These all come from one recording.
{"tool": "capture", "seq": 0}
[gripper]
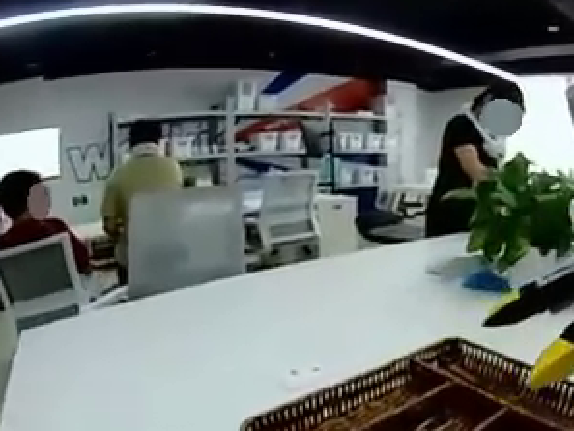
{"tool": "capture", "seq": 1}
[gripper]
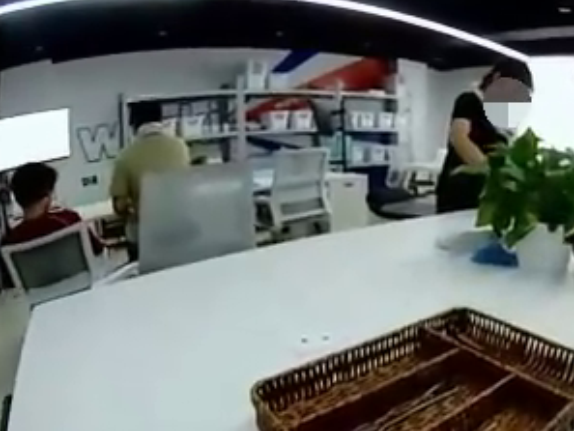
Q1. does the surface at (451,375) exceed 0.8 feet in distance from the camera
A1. yes

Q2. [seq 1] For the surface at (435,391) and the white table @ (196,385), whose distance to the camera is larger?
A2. the white table @ (196,385)

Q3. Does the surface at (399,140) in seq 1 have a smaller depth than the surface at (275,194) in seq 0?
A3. no

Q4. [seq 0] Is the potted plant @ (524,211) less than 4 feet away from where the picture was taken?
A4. yes

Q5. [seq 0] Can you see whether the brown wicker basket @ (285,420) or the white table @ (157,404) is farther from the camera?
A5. the white table

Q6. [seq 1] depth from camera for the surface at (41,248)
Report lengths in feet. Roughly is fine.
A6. 5 feet

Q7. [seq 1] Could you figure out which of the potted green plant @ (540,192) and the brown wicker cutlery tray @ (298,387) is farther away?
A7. the potted green plant

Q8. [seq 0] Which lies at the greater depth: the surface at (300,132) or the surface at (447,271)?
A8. the surface at (300,132)

